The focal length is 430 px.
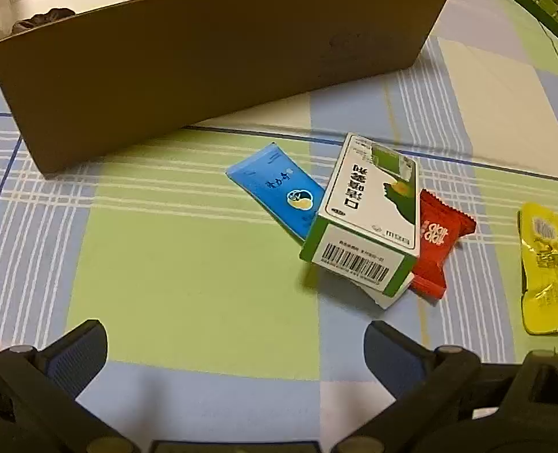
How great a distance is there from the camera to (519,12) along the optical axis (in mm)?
505

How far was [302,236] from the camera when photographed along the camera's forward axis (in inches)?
10.31

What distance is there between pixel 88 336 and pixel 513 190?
1.127 ft

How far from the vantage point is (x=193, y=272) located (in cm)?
24.9

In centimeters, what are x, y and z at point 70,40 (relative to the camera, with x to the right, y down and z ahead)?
(-10.2, -9.3, 18.1)

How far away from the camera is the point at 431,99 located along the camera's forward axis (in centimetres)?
36.2

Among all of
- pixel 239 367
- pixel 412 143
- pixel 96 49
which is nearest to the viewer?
pixel 96 49

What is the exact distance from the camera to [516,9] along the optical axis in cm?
50.7

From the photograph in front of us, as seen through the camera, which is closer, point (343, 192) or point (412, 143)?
point (343, 192)

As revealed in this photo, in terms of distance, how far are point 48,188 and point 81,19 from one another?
5.00 inches

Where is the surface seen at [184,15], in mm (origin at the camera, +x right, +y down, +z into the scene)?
(-49, -114, 206)

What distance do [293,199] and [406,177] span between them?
0.07 m

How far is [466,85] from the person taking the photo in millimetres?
384

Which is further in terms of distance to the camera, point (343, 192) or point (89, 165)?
point (89, 165)

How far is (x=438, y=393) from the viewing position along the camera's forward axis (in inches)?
3.09

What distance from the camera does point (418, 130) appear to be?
33.9 centimetres

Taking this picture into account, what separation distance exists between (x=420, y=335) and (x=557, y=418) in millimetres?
201

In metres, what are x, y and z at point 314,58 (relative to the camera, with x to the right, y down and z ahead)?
(0.027, -0.122, 0.296)

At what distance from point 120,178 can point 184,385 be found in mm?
142

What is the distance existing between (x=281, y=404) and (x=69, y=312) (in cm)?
13.1

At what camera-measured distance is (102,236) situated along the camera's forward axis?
9.79 inches

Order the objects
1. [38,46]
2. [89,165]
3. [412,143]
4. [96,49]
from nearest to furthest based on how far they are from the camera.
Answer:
[38,46] → [96,49] → [89,165] → [412,143]

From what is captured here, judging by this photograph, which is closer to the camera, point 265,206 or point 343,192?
point 343,192
